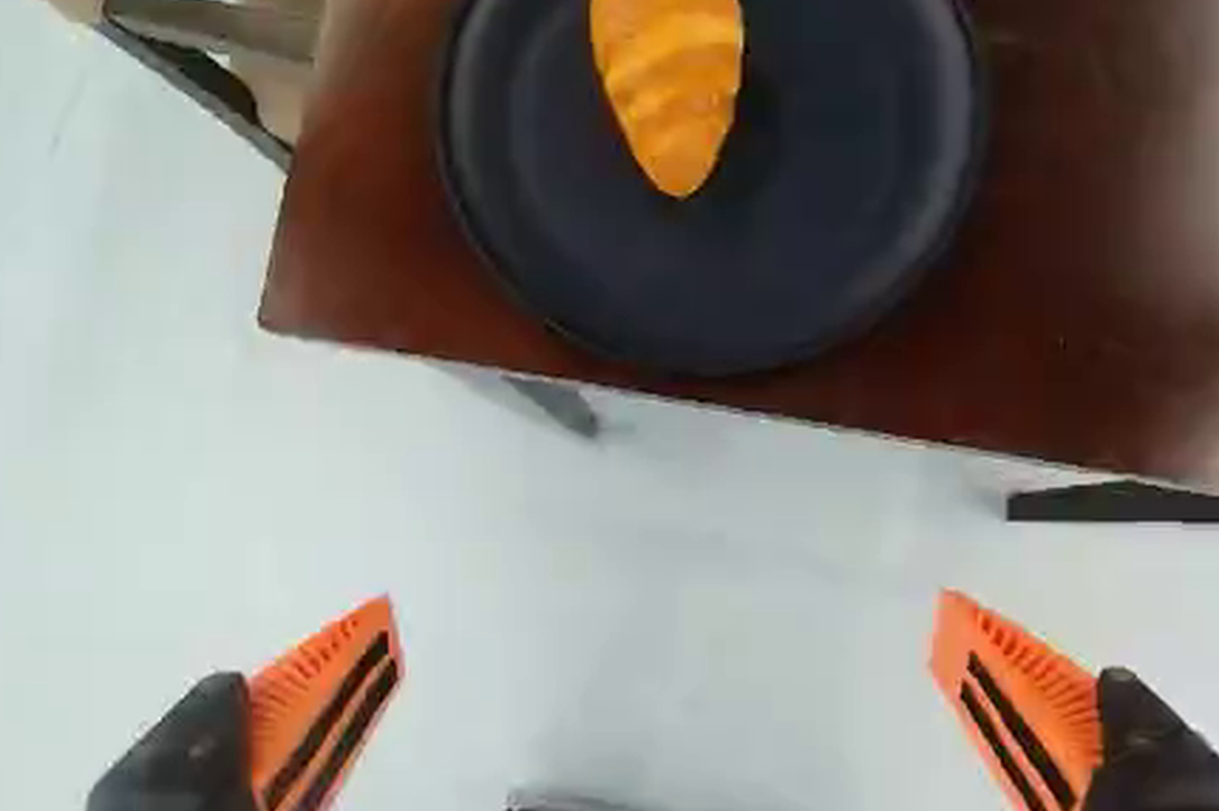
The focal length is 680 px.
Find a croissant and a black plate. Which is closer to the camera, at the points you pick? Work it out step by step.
Croissant: at (667, 24), depth ~ 28.2 cm
Black plate: at (837, 194), depth ~ 32.3 cm
Comparison: 28.2 < 32.3
Closer: croissant
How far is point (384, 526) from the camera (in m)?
1.02
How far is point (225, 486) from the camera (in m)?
1.03
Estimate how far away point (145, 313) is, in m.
1.05
